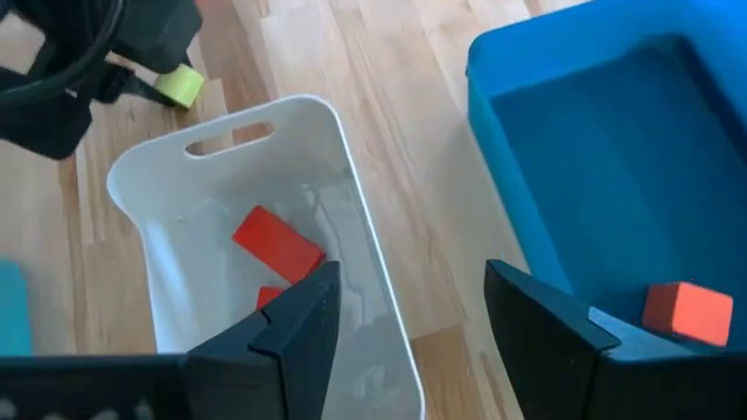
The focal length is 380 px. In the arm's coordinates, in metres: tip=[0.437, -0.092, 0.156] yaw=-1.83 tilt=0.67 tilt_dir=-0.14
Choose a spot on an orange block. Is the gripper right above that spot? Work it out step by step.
Orange block: at (689, 314)
Where the gripper would land: (416, 308)
Error right in the image ≈ 0.159 m
Error up in the image ≈ -0.006 m
Image right, in the arm's axes = (cos(yaw), sin(yaw)) = (cos(-1.83), sin(-1.83)) = (-0.256, -0.967)
Image up, in the arm's axes = (-sin(yaw), cos(yaw)) = (0.967, -0.256)
Move = error right × image right + error up × image up = 0.159 × (-0.256, -0.967) + (-0.006) × (0.967, -0.256) = (-0.047, -0.152) m
New position = tip + move = (0.437, -0.092) + (-0.047, -0.152) = (0.390, -0.244) m
Length of the move = √((-0.047)² + (-0.152)²) = 0.159 m
Lined up (within 0.02 m)? 0.159 ≥ 0.02, so no
